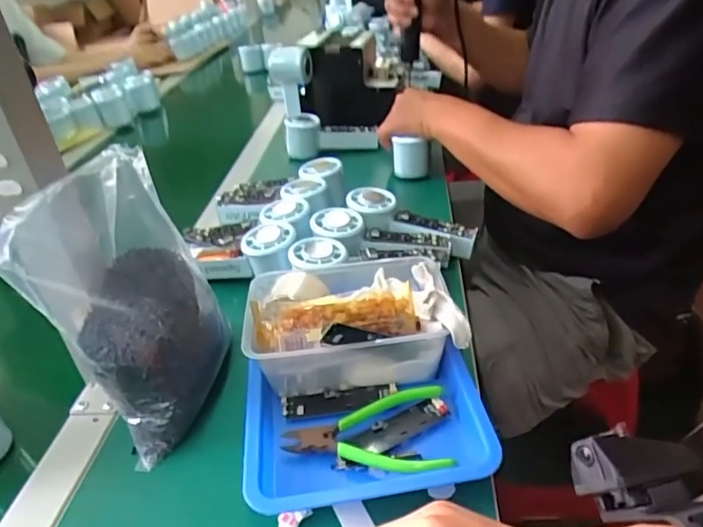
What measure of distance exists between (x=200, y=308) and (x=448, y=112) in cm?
43.3

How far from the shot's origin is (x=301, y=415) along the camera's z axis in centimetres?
42.5

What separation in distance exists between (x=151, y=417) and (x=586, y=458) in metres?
0.299

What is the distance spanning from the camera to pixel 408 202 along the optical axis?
826 millimetres

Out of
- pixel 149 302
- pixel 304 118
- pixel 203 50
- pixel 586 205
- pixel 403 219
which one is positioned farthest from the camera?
pixel 203 50

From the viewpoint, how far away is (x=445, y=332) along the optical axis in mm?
408

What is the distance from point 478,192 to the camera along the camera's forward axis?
928mm

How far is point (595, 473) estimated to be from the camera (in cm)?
28.3

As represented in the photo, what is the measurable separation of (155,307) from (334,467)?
6.94 inches

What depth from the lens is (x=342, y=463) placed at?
1.267 feet

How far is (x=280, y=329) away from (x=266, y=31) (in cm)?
203.9

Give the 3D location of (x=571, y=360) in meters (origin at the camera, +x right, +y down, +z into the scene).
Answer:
(0.307, 0.135, 0.744)

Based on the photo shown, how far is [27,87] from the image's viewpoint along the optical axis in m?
0.368

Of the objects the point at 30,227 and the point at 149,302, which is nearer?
the point at 30,227

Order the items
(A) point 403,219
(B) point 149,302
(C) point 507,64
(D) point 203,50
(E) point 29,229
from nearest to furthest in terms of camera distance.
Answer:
(E) point 29,229, (B) point 149,302, (A) point 403,219, (C) point 507,64, (D) point 203,50

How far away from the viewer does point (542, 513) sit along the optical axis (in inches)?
39.44

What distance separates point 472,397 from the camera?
409 millimetres

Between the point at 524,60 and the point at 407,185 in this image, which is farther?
the point at 524,60

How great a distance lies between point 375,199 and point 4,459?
41.6cm

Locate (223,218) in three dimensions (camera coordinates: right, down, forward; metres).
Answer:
(-0.163, -0.058, 0.695)

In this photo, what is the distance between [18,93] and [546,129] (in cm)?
47.5

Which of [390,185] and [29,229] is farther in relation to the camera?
[390,185]

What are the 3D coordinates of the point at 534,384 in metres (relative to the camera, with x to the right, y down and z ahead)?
(0.242, 0.161, 0.707)
